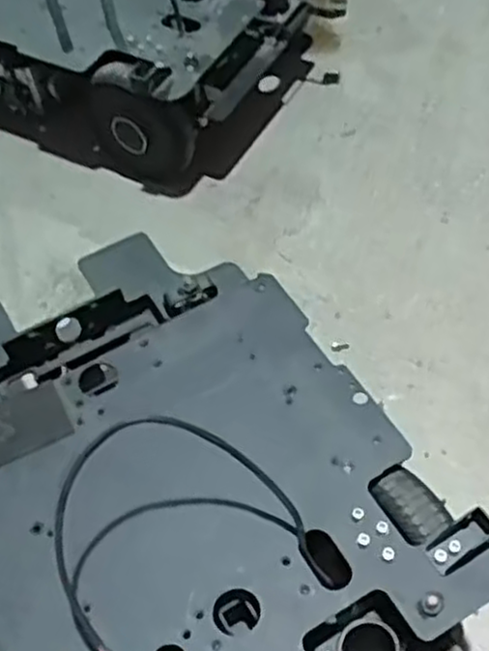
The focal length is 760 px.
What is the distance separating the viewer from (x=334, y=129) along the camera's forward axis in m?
1.20

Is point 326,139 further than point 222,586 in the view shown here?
Yes

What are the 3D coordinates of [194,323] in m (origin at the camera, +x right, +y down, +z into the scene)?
(-0.050, -0.001, 0.799)

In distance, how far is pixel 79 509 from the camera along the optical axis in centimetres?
72.2

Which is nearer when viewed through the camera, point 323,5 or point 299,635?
point 299,635

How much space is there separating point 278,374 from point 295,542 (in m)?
0.17

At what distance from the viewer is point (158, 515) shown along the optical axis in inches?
26.30

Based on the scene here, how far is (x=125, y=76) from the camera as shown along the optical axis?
100.7cm

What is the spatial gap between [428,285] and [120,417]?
0.47 m

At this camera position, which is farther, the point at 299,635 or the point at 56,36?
the point at 56,36

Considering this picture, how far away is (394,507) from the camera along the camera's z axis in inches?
26.12

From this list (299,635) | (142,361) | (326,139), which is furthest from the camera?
(326,139)

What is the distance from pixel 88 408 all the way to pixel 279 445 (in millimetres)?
190

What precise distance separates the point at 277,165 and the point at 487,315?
395 millimetres

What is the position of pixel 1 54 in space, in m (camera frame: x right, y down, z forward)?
(-0.325, -0.360, 1.115)

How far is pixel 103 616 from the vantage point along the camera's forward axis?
0.61 meters

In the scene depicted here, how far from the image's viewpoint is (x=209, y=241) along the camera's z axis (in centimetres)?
108.0

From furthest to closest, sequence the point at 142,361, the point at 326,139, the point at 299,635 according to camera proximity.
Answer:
the point at 326,139 > the point at 142,361 > the point at 299,635

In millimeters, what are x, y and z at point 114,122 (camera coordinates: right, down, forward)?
(-172, -268, 1084)

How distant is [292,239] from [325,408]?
1.330ft

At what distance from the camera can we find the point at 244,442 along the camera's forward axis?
27.71 inches

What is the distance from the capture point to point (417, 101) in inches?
46.00

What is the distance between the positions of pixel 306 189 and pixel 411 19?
0.43m
